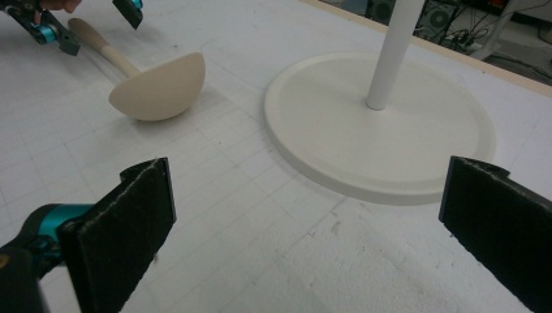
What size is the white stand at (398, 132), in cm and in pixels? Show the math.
True size ≈ 19.3 cm
Edge pixels: (266, 109), (494, 150)
Size in the image = √((494 - 266)² + (150 - 109)²) = 232 px
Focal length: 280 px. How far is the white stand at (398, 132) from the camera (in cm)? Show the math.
Depth = focal length × true size / size in the image = 280 × 19.3 / 232 = 23.3 cm
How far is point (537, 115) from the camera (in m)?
0.278
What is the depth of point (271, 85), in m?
0.286
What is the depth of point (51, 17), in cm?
28.5
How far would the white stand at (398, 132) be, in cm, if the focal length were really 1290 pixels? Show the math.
Depth = focal length × true size / size in the image = 1290 × 19.3 / 232 = 107.3 cm
